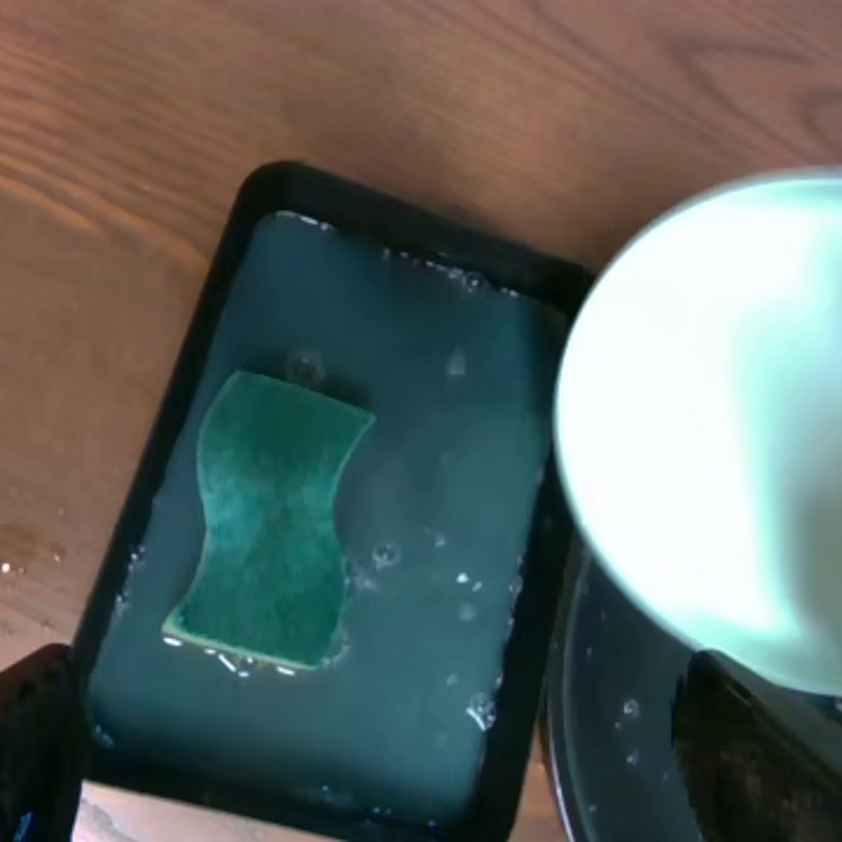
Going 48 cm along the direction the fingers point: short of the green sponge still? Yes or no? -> no
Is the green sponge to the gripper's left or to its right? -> left
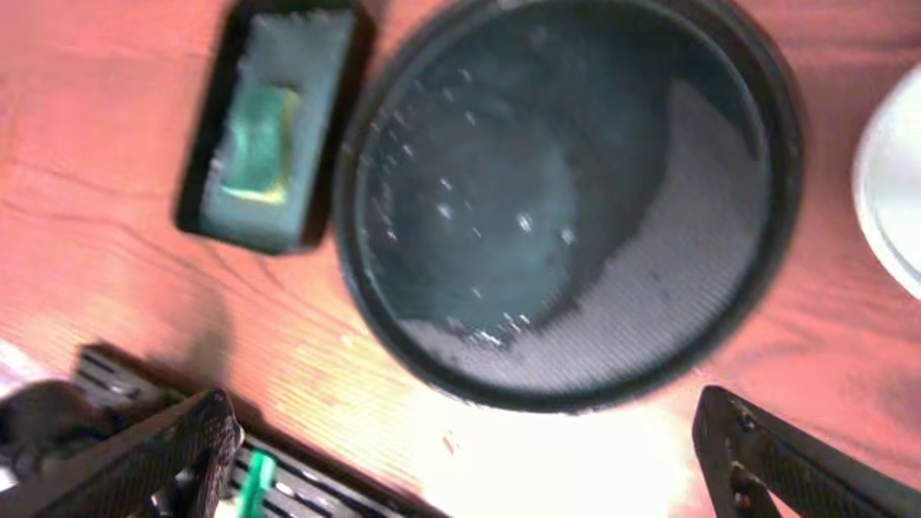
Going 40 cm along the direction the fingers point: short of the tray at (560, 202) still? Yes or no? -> no
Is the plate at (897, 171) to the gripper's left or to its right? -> right
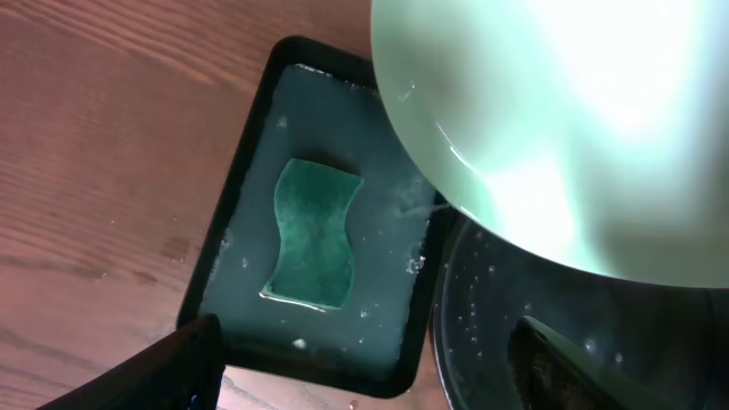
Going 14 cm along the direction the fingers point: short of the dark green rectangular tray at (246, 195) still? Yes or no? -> yes
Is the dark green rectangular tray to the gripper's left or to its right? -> left
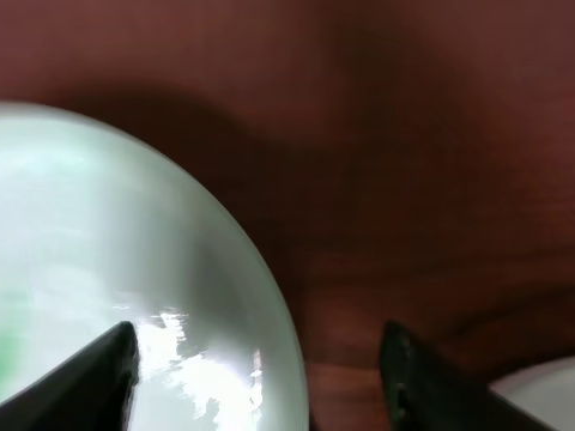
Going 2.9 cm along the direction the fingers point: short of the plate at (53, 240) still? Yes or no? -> yes
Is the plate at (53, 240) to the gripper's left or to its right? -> left
